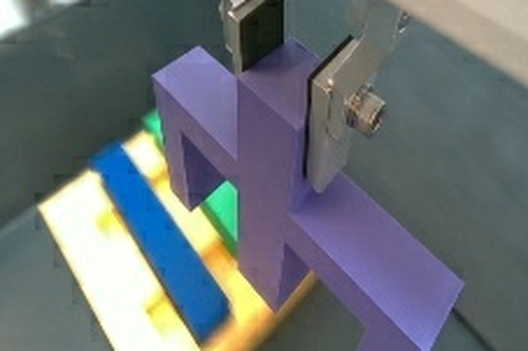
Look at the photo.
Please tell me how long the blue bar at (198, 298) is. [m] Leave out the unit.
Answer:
0.196
